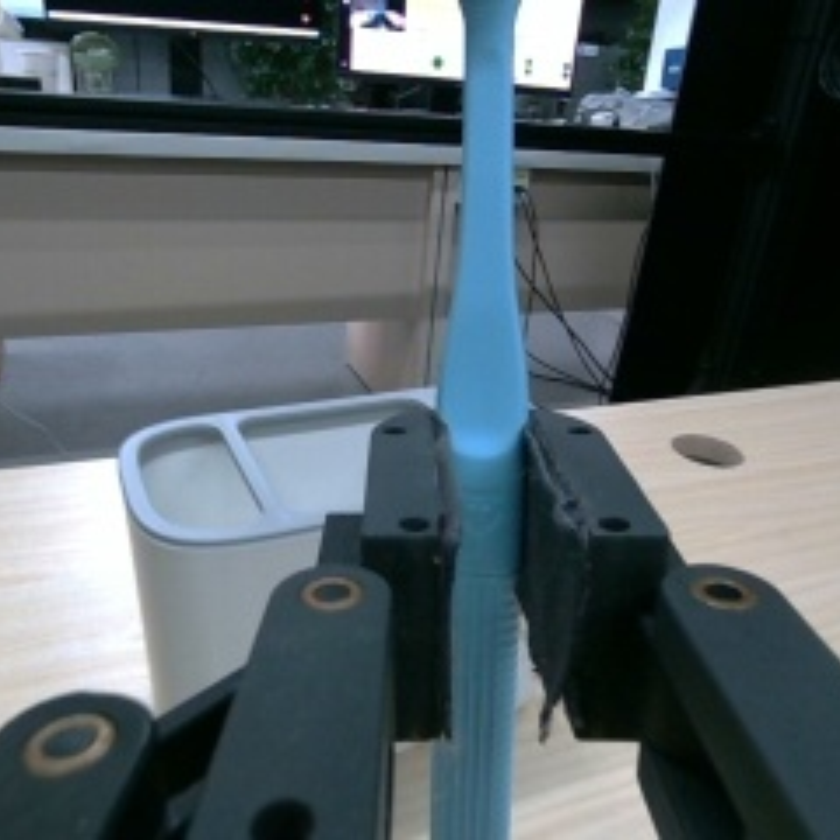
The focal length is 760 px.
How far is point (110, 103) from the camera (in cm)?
92.0
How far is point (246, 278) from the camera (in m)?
1.48
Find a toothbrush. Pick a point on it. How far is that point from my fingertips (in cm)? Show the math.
Where the fingertips would meet: at (485, 471), depth ≈ 11.4 cm
Toothbrush: at (484, 369), depth ≈ 9.8 cm
Ahead = object depth - fingertip depth = 9.8 - 11.4 = -1.6 cm
Right of the fingertips ≈ -0.1 cm
Down from the fingertips ≈ -1.4 cm
Distance = √(ahead² + right² + down²) = √((-1.6)² + (-0.1)² + (-1.4)²) = 2.1 cm
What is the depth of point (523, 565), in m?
0.10
